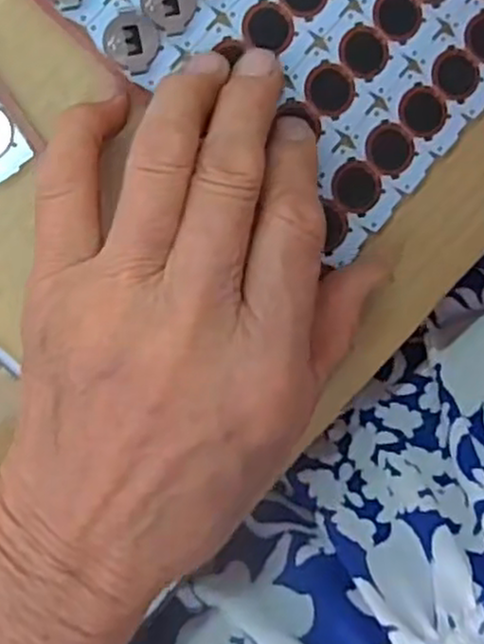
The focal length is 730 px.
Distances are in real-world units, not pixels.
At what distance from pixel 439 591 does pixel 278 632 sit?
50 mm

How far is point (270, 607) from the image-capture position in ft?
0.83

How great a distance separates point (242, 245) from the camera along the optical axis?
196 mm

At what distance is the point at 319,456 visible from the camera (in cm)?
28.7

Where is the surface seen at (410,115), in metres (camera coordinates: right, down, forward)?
(0.060, -0.073, 0.250)

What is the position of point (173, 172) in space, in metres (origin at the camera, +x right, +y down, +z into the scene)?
(-0.018, -0.040, 0.189)

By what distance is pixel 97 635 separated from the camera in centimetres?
21.6

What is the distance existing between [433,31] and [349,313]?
0.10 meters

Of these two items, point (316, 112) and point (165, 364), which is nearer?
point (165, 364)

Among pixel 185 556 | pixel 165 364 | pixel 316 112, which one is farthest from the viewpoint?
pixel 316 112

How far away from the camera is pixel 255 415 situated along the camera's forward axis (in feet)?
0.62

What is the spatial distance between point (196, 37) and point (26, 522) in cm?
15.4

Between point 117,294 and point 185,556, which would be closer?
point 117,294

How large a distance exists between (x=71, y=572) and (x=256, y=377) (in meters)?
0.08

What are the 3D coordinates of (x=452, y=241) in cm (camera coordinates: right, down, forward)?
(7.6, -3.1, 26.7)

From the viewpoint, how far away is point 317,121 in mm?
244

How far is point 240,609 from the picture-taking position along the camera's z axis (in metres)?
0.26

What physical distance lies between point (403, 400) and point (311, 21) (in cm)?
14.6

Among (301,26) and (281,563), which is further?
(281,563)

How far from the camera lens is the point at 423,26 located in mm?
243

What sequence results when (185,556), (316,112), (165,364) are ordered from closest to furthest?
(165,364) → (185,556) → (316,112)

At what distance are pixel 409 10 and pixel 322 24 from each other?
32 mm

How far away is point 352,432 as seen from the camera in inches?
11.39
